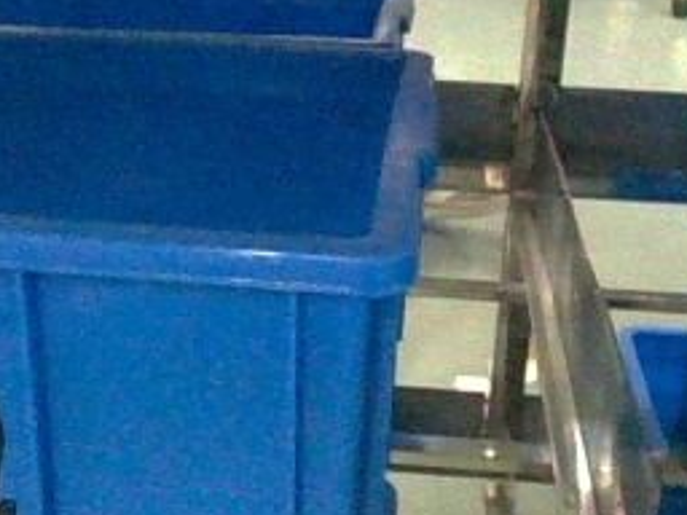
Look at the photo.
- The spot at (x=551, y=323) is how far from the camera? Reply in plain English.
- The z-distance from the camera to the spot at (x=551, y=323) is 80.1 cm.
- The spot at (x=159, y=473) is how far from the camera? Reply in plain English.
- The z-distance from the camera to the spot at (x=159, y=473) is 42.2 cm.
- The spot at (x=186, y=460) is how far from the camera? Reply in plain English.
- The z-distance from the camera to the spot at (x=186, y=460) is 41.7 cm.
